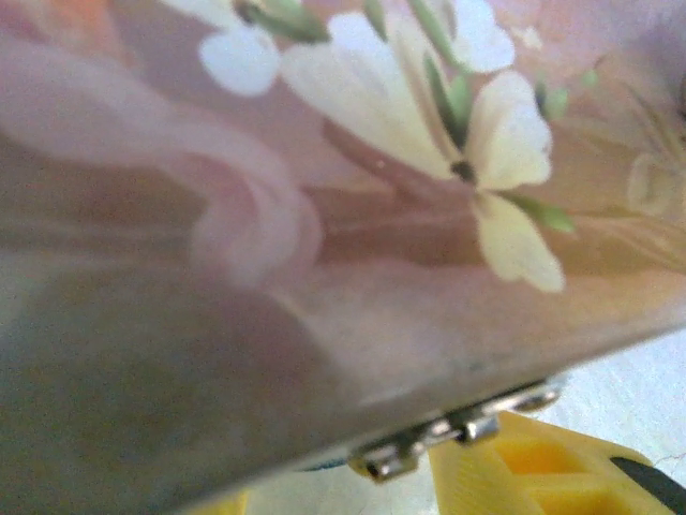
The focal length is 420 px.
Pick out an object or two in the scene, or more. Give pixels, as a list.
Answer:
- small silvery fitting (429, 438)

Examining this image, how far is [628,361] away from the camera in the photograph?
168 millimetres

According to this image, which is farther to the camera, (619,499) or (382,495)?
(382,495)

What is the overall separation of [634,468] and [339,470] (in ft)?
0.213

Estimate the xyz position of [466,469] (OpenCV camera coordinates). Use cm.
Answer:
(2.1, 3.3, 6.6)

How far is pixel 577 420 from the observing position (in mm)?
145

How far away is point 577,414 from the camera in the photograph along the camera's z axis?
14.6 cm

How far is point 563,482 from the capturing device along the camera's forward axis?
0.189ft

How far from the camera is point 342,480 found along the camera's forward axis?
104 millimetres

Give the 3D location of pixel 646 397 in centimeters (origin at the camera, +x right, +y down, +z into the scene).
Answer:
(12.4, 5.5, 16.6)

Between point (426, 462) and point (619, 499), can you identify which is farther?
point (426, 462)

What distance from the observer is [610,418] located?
6.01 inches

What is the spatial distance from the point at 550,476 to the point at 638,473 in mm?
13

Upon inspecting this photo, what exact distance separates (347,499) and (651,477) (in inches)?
2.65

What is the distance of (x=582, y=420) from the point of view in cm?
14.6

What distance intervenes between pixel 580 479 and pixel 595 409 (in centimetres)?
11.3

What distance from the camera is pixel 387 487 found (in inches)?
4.28
